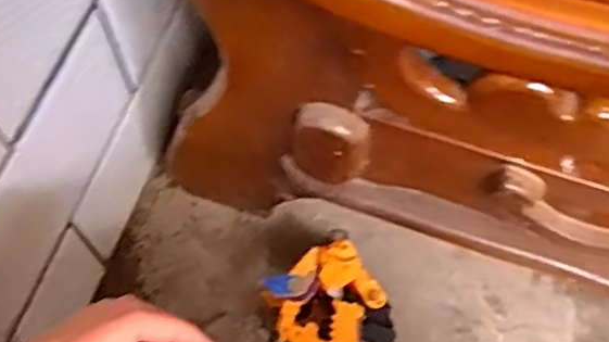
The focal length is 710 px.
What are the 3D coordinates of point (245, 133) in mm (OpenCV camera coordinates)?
(-53, -34, 644)

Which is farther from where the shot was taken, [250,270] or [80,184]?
[250,270]

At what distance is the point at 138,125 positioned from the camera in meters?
0.756

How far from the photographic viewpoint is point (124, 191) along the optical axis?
760 millimetres

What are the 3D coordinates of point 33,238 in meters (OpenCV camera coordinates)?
(-0.229, 0.057, 0.605)

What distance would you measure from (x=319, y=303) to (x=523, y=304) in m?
0.229

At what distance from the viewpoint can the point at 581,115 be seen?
436mm

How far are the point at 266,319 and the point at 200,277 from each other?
9.5cm

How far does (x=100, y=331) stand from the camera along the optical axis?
0.363 metres

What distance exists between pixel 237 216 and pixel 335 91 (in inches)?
13.14

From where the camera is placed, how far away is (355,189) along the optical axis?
2.059ft

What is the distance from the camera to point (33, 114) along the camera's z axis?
0.542 meters

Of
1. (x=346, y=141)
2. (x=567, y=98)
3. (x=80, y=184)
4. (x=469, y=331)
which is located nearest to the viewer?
(x=567, y=98)

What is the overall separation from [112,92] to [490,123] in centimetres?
36.4

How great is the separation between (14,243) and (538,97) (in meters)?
0.415

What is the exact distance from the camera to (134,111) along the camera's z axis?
2.401ft

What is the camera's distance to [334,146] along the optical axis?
55.3 centimetres

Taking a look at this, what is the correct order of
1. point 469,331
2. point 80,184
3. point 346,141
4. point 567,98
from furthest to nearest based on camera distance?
point 469,331
point 80,184
point 346,141
point 567,98

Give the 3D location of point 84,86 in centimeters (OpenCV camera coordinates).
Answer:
(-18.6, -7.1, 60.5)

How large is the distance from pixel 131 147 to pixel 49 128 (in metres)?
0.183

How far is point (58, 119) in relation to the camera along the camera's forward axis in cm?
58.0

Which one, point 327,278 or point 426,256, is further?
point 426,256

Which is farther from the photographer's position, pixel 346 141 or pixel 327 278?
pixel 327 278
